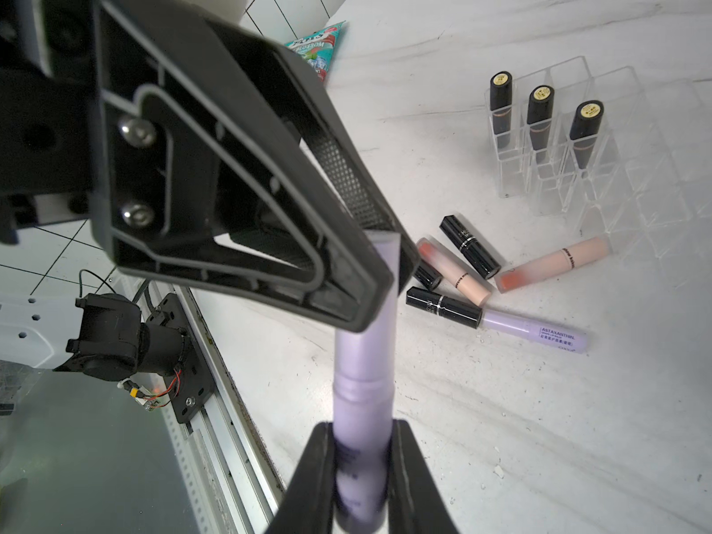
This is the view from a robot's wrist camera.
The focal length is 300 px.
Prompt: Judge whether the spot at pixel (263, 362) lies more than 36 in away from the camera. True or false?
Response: false

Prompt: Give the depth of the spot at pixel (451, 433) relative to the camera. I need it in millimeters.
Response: 279 mm

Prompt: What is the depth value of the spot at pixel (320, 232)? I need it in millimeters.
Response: 74 mm

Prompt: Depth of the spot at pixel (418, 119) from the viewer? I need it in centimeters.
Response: 41.7 cm

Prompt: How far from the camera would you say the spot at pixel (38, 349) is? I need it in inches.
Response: 11.9 in

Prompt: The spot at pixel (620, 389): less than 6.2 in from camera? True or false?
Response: false

